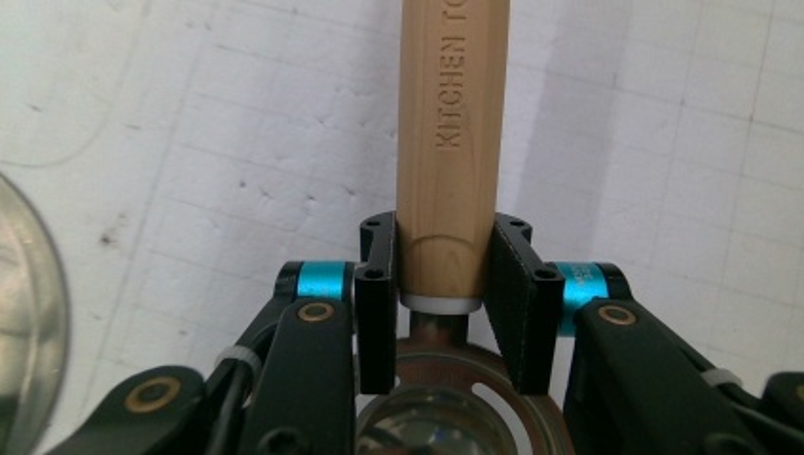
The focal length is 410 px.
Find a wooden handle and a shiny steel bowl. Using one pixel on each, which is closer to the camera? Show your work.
Wooden handle: at (454, 29), depth ≈ 7.9 cm
Shiny steel bowl: at (31, 279), depth ≈ 14.3 cm
Compare the depths: 7.9 < 14.3
Closer: wooden handle
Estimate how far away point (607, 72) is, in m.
0.146
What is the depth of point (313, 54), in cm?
15.1
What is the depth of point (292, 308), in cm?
7.0
